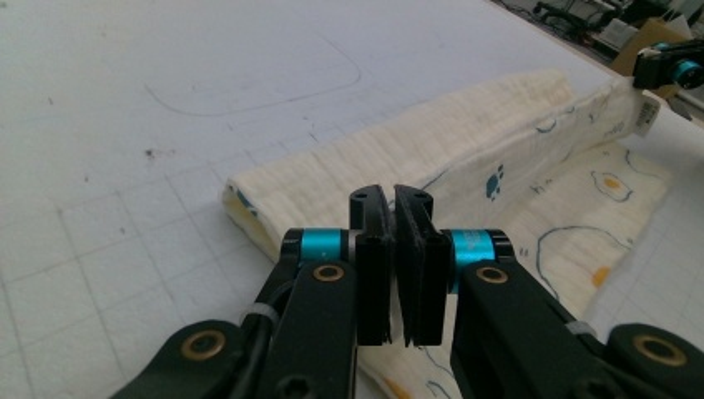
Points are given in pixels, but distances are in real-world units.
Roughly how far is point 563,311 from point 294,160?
14.0 cm

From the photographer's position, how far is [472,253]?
0.078m

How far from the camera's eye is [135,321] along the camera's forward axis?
0.117 metres

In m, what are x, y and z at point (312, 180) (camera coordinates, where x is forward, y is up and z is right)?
(0.176, 0.009, -0.019)

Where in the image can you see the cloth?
(465, 157)

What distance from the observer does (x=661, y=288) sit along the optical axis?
0.194 metres

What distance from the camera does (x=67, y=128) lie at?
164mm

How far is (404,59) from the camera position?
305 mm

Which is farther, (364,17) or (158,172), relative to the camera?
(364,17)

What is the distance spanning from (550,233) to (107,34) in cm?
28.9

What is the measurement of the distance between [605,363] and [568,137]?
0.721 feet

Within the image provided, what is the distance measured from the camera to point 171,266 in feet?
0.436

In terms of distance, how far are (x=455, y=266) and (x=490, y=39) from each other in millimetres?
396

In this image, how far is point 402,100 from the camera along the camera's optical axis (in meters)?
0.257

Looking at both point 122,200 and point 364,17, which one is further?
point 364,17

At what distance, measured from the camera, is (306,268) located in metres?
0.072

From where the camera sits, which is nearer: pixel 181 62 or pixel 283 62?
pixel 181 62

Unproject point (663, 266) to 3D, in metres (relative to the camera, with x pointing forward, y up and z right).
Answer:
(0.207, -0.039, 0.180)
